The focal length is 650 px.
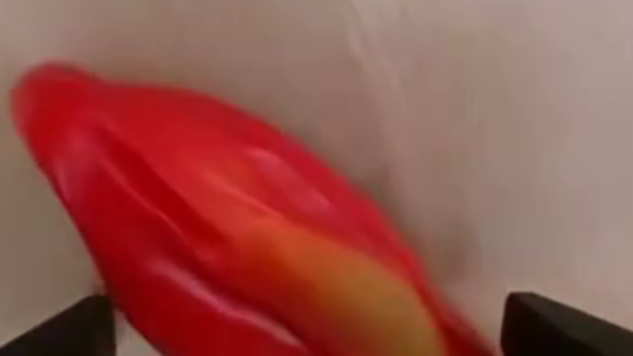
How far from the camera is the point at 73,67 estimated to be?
85 millimetres

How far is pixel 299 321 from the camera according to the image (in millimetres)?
92

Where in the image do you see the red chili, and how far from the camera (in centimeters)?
[283, 315], 9.2 centimeters

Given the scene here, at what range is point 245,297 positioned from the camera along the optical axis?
91mm

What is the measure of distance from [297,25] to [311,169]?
0.066 ft

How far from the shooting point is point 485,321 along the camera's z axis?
0.120 metres

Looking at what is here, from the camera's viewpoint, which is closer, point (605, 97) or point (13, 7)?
point (13, 7)

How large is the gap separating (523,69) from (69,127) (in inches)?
2.66

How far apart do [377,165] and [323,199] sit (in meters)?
0.013

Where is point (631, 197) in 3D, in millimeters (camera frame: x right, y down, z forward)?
(54, 4, 118)

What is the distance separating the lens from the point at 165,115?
88 millimetres

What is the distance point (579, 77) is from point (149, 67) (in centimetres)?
6.6

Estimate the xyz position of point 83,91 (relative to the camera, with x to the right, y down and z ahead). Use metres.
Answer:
(-0.031, -0.012, 0.085)

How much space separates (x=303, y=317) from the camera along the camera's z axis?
0.303 ft

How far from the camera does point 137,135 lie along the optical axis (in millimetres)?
86

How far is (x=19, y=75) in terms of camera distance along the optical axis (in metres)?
0.084

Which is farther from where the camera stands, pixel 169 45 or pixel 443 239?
pixel 443 239
